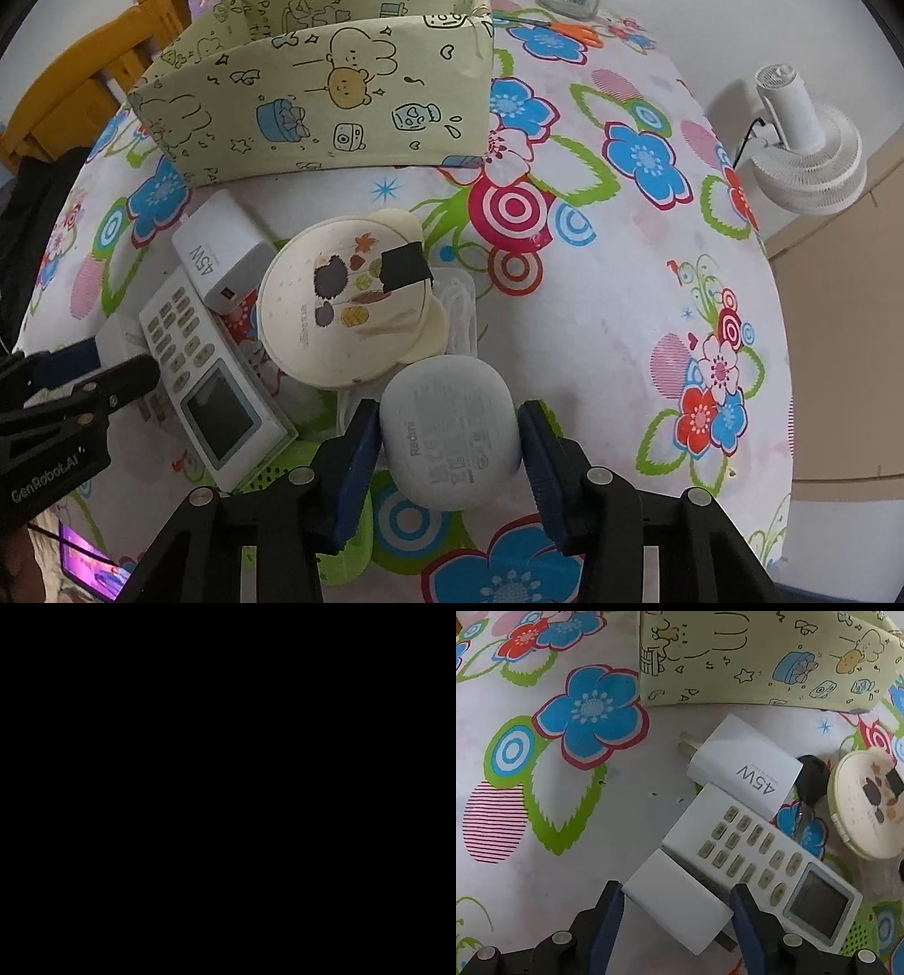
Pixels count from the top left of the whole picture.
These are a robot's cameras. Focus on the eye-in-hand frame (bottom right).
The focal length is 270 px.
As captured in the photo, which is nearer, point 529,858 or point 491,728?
point 529,858

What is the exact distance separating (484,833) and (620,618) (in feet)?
0.76

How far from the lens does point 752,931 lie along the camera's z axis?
8.0 centimetres

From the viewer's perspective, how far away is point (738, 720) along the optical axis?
15.6 centimetres

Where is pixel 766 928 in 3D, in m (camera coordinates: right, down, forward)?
(0.031, 0.046, 0.080)

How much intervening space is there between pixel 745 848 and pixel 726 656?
109 millimetres

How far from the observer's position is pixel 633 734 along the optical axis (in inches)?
6.80

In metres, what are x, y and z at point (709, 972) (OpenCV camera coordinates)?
(0.018, 0.103, 0.126)

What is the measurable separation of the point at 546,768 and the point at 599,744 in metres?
0.04

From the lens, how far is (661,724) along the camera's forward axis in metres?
0.18

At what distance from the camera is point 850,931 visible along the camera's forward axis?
0.440 feet

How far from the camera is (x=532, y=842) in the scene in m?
0.14

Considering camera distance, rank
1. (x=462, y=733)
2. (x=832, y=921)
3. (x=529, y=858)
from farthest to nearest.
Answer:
(x=462, y=733) → (x=529, y=858) → (x=832, y=921)

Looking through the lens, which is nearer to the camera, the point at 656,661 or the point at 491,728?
the point at 656,661

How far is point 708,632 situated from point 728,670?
0.03 meters

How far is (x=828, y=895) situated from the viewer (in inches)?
4.84

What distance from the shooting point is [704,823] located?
137 mm

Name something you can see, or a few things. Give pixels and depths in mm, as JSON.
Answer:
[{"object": "remote", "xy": [762, 863], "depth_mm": 129}, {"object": "box", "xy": [757, 647], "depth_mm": 131}, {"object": "small charger", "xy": [675, 908], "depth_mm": 106}]
